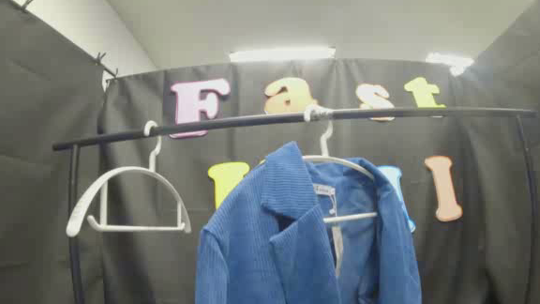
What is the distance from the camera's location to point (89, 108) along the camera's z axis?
1.250 meters

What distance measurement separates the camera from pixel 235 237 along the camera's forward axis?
31.7cm

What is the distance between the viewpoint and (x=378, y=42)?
9.246ft

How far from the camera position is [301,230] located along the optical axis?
32.7 cm

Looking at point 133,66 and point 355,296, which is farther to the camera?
point 133,66

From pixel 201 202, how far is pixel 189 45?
8.006 feet

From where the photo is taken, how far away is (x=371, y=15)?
246.6 centimetres

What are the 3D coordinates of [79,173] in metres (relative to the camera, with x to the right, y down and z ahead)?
(-0.773, 0.081, 1.043)

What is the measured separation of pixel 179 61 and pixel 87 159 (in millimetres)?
2400

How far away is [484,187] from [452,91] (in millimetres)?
517

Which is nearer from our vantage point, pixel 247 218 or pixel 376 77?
pixel 247 218

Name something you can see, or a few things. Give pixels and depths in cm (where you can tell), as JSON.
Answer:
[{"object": "white wire hanger", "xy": [326, 139]}, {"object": "black rail", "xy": [294, 118], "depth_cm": 48.9}, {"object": "spare white hanger", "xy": [126, 203]}]

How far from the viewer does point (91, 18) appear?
177.2 centimetres

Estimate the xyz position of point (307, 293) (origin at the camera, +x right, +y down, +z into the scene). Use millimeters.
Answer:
(49, 188, 319)

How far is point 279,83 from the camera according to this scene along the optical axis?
1.380m

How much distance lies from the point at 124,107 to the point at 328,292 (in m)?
1.364

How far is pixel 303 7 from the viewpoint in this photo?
2.499 metres

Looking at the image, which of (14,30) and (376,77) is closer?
(14,30)
